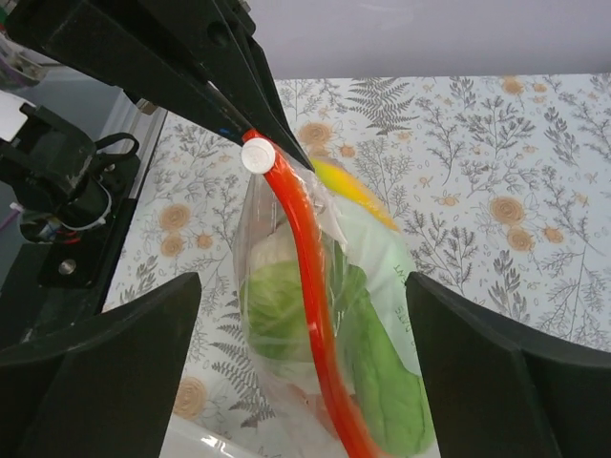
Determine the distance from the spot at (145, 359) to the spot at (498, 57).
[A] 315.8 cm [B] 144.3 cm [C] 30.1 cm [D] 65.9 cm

D

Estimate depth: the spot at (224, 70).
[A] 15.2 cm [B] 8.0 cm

A

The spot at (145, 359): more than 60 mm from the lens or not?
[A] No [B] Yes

B

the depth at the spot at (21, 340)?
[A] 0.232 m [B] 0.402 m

B

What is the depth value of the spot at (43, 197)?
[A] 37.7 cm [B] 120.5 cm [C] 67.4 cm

A

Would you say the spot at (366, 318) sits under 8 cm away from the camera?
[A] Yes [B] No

B

